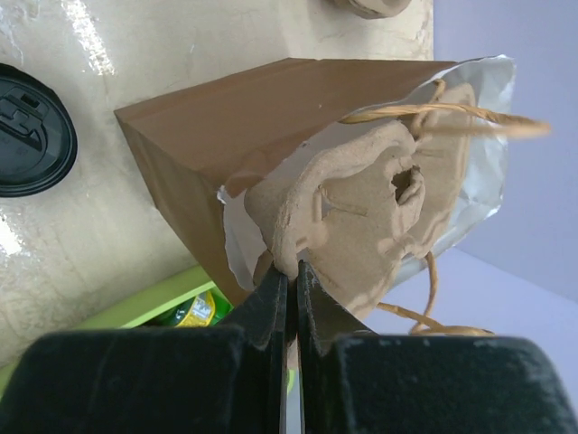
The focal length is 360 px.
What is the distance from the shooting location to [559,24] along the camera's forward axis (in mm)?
424

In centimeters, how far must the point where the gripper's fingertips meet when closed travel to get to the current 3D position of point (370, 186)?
5.2

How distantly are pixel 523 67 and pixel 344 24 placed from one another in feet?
0.82

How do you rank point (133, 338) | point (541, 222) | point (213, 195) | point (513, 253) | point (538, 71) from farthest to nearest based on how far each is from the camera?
point (513, 253) → point (541, 222) → point (538, 71) → point (213, 195) → point (133, 338)

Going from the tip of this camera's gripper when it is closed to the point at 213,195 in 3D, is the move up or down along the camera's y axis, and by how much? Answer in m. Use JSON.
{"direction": "up", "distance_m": 0.030}

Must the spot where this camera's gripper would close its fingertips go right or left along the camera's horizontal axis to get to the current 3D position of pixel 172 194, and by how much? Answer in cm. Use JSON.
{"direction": "left", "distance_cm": 8.9}

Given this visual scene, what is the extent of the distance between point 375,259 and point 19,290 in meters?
0.37

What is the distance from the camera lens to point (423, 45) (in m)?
0.54

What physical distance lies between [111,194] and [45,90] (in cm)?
12.3

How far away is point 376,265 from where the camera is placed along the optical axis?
167mm

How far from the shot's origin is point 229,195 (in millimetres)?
152

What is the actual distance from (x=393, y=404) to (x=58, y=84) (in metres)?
0.38

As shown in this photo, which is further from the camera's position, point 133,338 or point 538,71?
point 538,71

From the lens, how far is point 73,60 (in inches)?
12.16

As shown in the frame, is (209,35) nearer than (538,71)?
Yes

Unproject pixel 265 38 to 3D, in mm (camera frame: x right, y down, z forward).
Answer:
(-35, -208, 399)

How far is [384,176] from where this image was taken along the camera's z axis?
0.536ft

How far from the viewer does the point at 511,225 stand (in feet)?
1.99

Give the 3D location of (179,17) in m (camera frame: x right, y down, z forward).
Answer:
(-0.114, -0.200, 0.343)

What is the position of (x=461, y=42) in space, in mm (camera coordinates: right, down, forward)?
(246, -268, 524)

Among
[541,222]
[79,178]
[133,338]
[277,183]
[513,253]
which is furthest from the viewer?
[513,253]

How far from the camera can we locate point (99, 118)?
336mm

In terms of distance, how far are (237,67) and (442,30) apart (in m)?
0.34

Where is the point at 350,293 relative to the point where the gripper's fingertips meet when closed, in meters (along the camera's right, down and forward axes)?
(0.026, 0.014, 0.013)

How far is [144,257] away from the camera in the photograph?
0.41 meters

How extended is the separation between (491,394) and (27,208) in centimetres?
40.3
